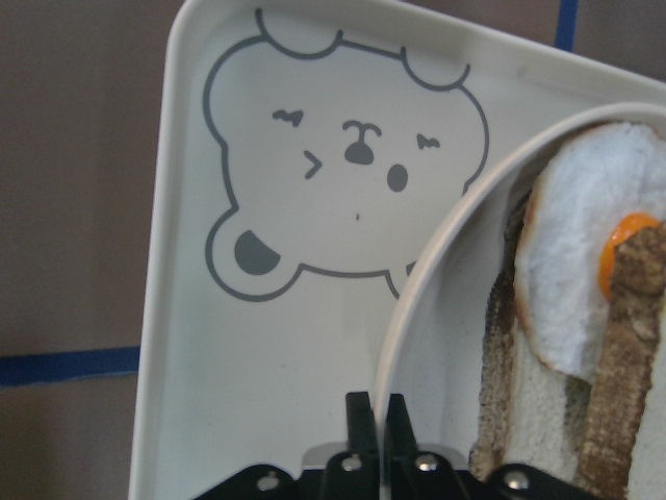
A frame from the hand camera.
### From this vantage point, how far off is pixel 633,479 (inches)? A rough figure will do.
7 inches.

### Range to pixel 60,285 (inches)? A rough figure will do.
6 inches or so.

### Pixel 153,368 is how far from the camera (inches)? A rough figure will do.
About 6 inches.

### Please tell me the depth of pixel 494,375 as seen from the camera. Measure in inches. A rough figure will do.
Looks like 7 inches.

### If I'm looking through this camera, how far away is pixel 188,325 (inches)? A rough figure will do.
7 inches, roughly.

